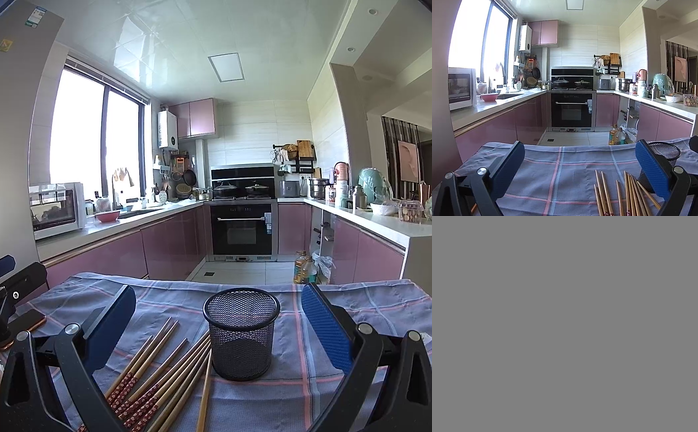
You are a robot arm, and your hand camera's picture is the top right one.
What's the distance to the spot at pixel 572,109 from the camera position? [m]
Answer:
~2.516 meters
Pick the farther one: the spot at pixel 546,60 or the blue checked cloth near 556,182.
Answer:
The spot at pixel 546,60
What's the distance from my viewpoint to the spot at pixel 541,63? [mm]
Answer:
~2909 millimeters
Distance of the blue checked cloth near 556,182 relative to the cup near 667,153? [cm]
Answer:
~27.3 centimeters
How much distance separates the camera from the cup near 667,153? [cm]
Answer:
~24.5 centimeters
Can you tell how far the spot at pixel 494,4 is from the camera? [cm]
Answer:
~143.4 centimeters
